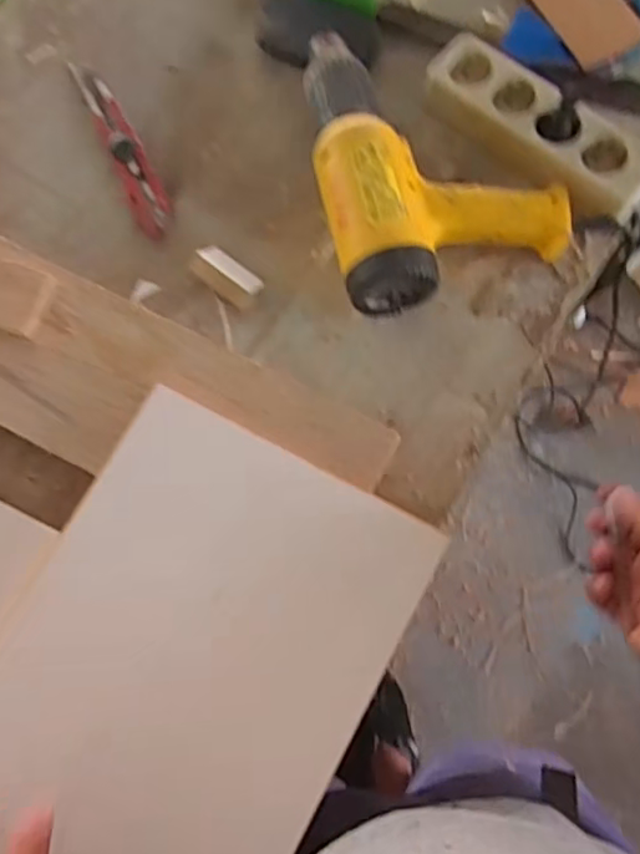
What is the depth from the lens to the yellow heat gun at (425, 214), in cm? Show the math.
Edge pixels: (357, 58), (358, 312)
Actual size parallel to the image plane ≈ 20.6 cm
Size in the image = √((358 − 357)² + (312 − 58)²) = 254 px
Focal length ≈ 700 px
Depth = focal length × actual size / size in the image = 700 × 20.6 / 254 = 56.8 cm
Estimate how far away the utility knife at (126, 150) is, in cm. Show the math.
Edge pixels: (82, 67), (159, 240)
Actual size parallel to the image plane ≈ 16.3 cm
Size in the image = √((159 − 82)² + (240 − 67)²) = 189 px
Depth = focal length × actual size / size in the image = 700 × 16.3 / 189 = 60.4 cm
